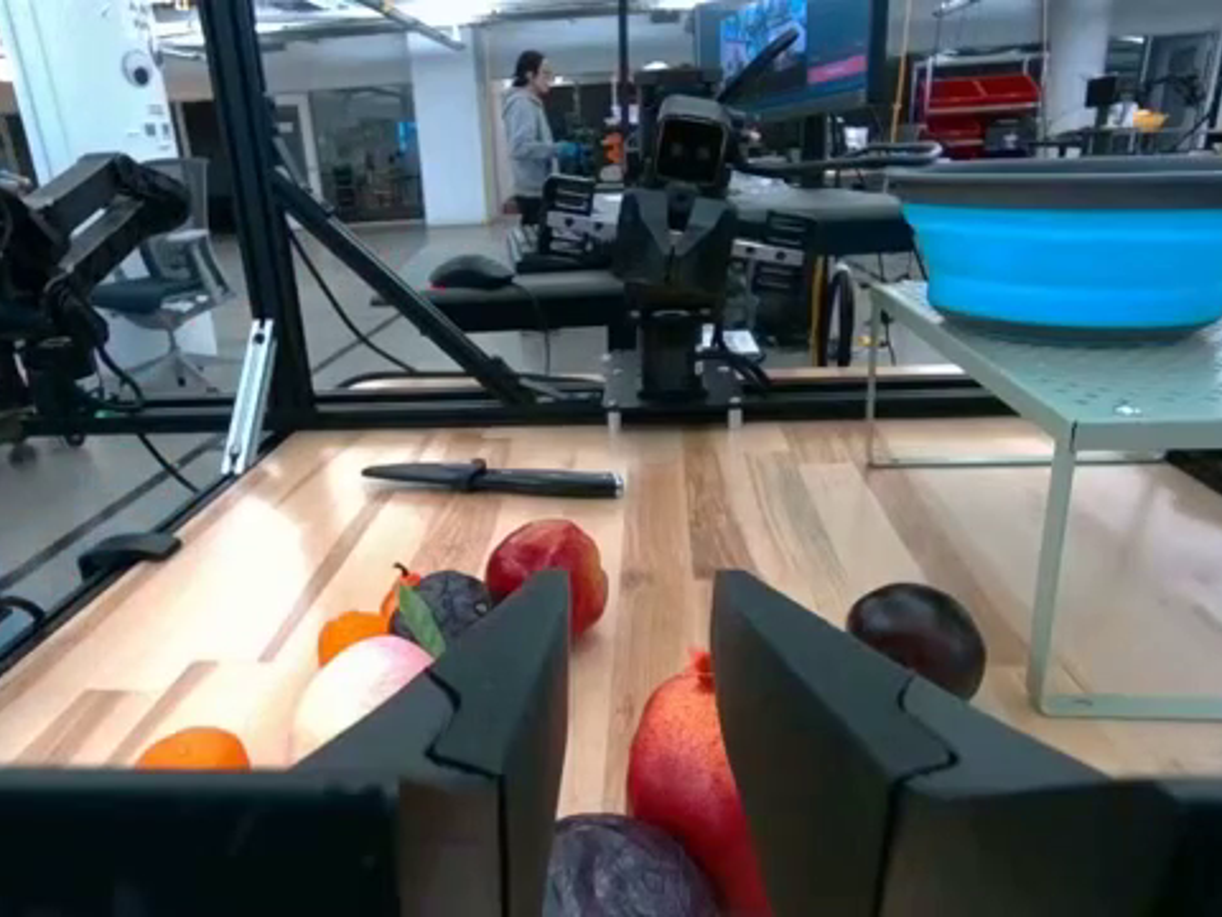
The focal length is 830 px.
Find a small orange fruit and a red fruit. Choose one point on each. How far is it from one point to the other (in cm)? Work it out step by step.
Small orange fruit: pixel (202, 747), depth ≈ 32.4 cm
Red fruit: pixel (548, 546), depth ≈ 41.3 cm
Gap across the image ≈ 15.1 cm
Depth gap = 41.3 - 32.4 = 8.9 cm
Straight-line distance = √(gap across the image² + depth gap²) = √(15.1² + 8.9²) = 17.5 cm
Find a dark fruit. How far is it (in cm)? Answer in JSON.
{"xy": [910, 620], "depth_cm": 34.5}
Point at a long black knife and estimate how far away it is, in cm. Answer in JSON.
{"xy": [469, 475], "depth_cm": 62.5}
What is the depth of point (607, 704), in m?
0.382
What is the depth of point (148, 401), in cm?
82.6
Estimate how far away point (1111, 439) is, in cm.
31.0
